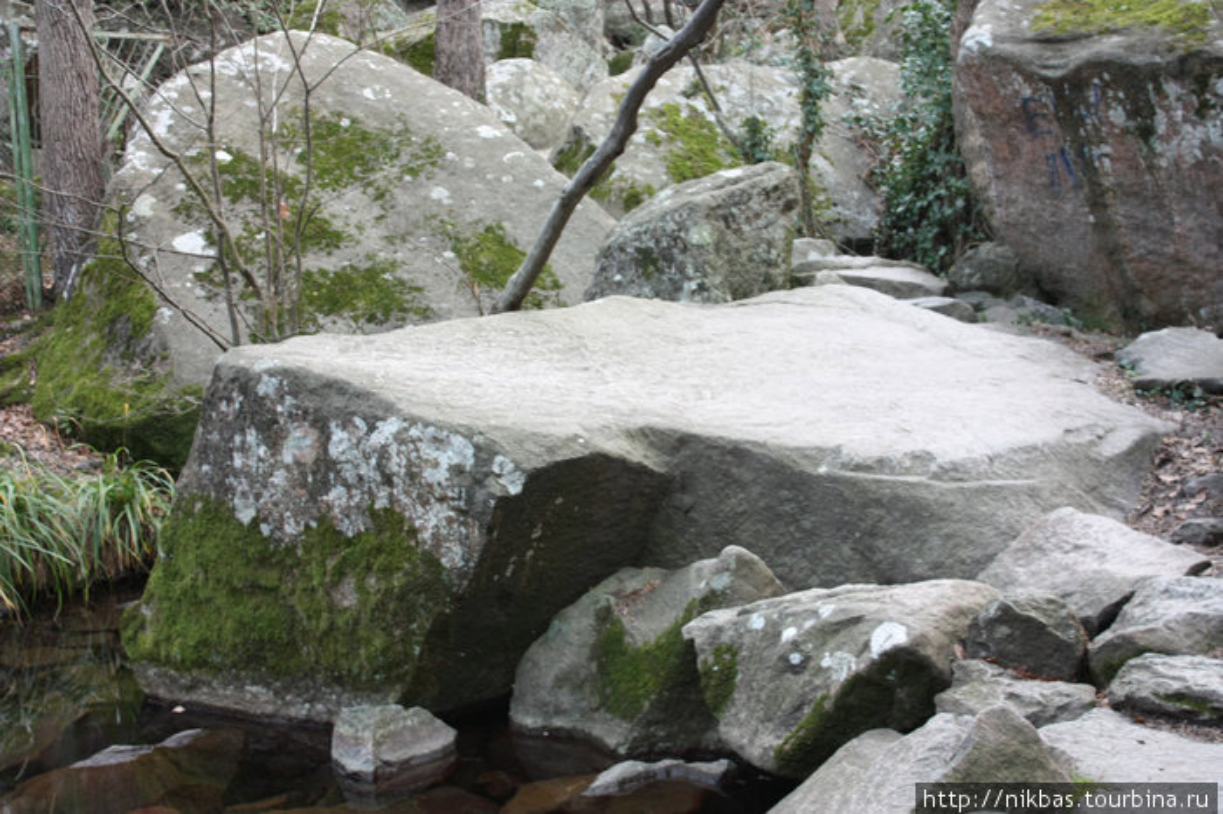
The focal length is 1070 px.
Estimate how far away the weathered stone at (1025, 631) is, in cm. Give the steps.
Edge pixels: (962, 640), (1088, 640)
Physical size ≈ 34.3 cm
Size in pixels = 1088 - 962 = 126 px
Distance from the camera = focal length × physical size / size in pixels = 1070 × 34.3 / 126 = 291.3 cm
